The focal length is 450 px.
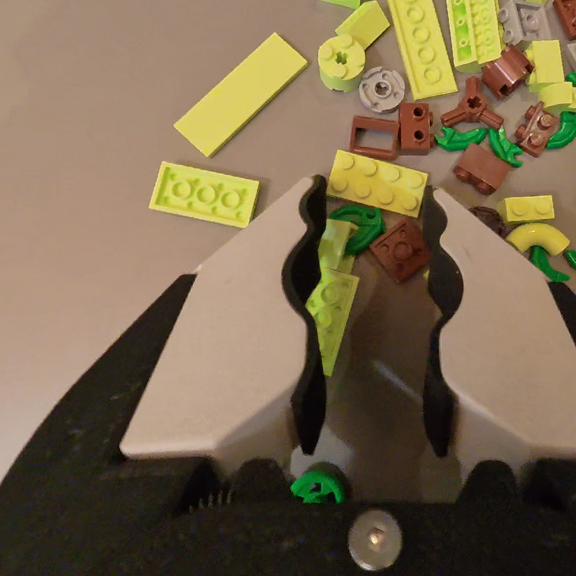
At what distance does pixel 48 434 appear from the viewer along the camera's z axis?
7.6cm

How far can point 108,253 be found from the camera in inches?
6.35

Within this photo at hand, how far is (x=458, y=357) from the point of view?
74mm

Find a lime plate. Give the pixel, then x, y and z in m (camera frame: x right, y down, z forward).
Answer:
[328,312], at (0.015, 0.007, 0.145)

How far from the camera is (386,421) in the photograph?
146 millimetres

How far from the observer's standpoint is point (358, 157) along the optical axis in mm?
146

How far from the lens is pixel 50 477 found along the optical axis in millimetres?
71

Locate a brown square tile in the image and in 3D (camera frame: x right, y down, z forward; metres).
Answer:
(401,249), at (0.039, -0.014, 0.144)
